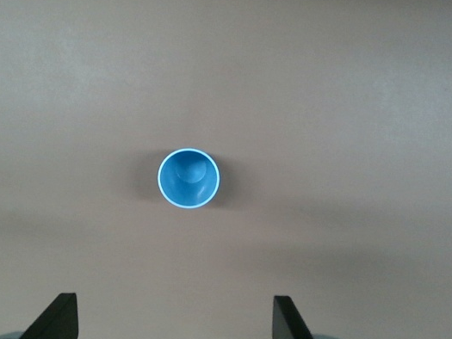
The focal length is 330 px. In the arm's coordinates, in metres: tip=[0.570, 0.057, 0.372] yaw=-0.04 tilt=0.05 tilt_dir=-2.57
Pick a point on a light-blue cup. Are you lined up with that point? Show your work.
Light-blue cup: pixel (189, 177)
Going straight down, the gripper lands at: (200, 187)
Offset right in the picture ≈ -0.017 m
Offset up in the picture ≈ 0.011 m
Picture right, in the arm's axes = (cos(yaw), sin(yaw)) = (cos(-0.04), sin(-0.04)) = (0.999, -0.040)
Picture up, in the arm's axes = (-sin(yaw), cos(yaw)) = (0.040, 0.999)
Move = offset right · picture right + offset up · picture up = -0.017 · (0.999, -0.040) + 0.011 · (0.040, 0.999) = (-0.017, 0.012) m
Goal = tip + move = (0.570, 0.057) + (-0.017, 0.012) = (0.553, 0.069) m
Distance to move = √((-0.017)² + 0.012²) = 0.021 m
Lined up (within 0.02 m)? 0.021 ≥ 0.02, so no
